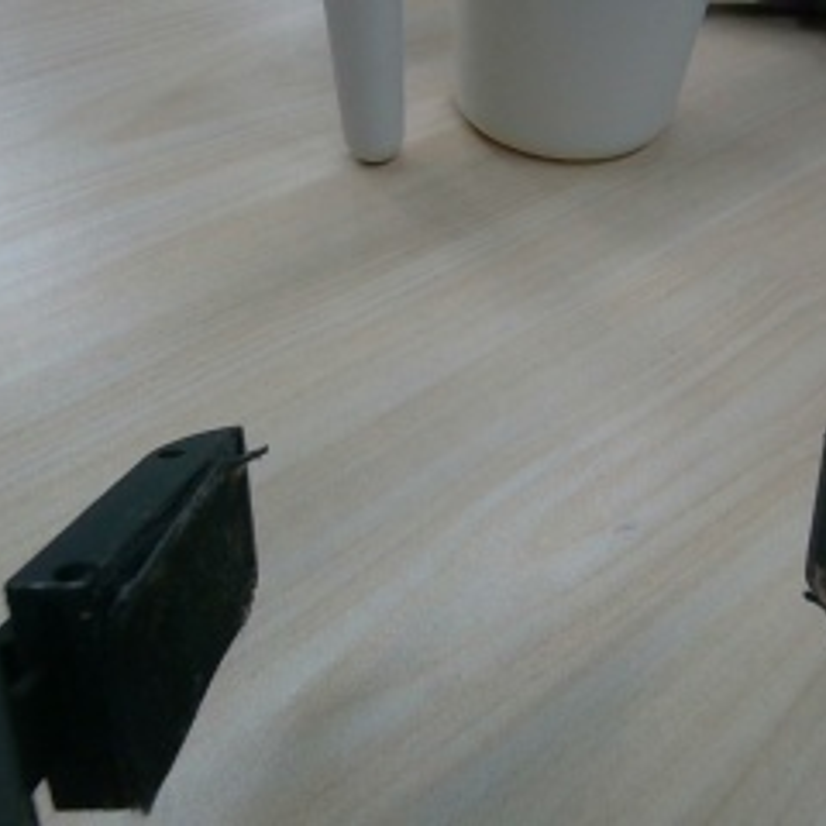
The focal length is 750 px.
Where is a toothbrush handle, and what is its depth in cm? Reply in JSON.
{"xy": [366, 132], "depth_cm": 20.4}
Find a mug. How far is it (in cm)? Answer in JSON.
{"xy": [569, 63], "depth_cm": 19.6}
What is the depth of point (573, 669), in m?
0.123
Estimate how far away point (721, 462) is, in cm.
15.3
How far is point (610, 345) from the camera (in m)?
0.173
